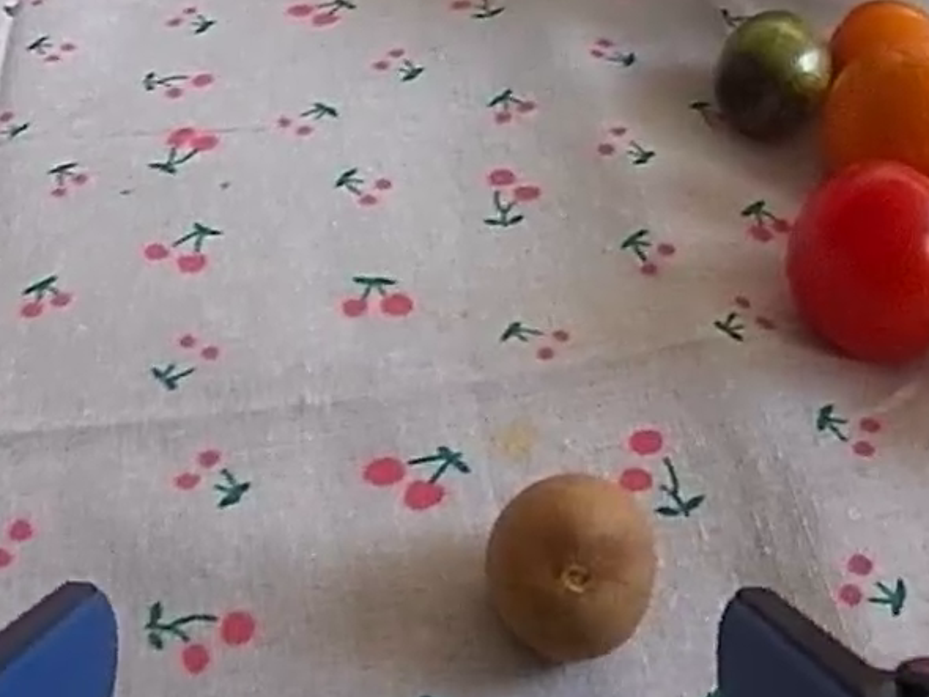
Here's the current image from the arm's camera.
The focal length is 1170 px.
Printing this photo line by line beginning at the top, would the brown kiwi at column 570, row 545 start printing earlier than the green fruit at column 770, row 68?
no
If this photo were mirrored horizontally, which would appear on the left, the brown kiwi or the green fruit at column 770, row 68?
the green fruit
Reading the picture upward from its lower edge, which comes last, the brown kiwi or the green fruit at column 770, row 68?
the green fruit
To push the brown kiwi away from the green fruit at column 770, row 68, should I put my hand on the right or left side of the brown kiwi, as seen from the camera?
right
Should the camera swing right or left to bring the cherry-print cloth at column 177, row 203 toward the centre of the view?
left
